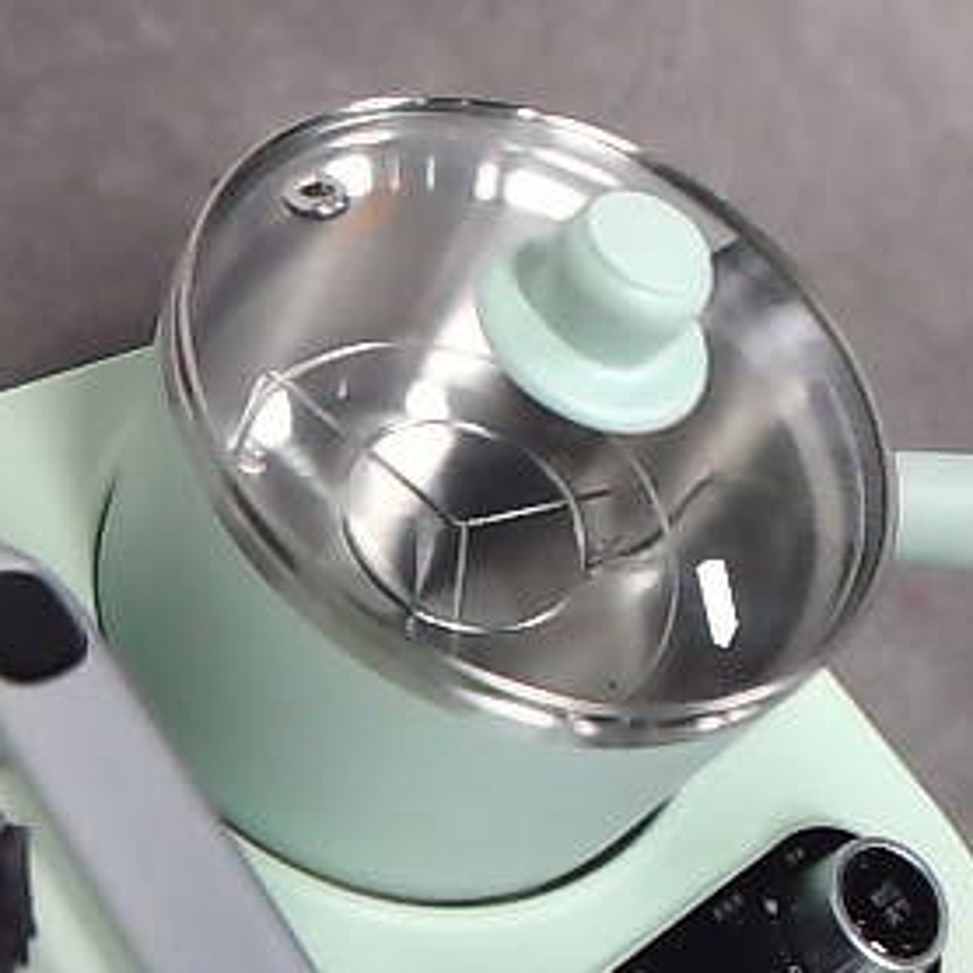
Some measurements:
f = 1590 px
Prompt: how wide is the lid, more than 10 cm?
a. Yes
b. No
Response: a

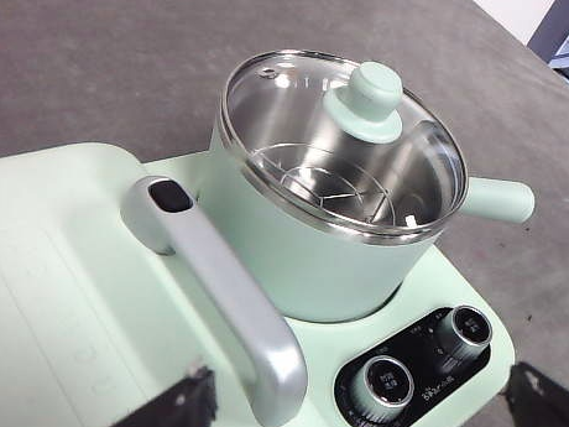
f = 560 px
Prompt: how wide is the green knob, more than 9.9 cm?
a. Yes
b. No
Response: b

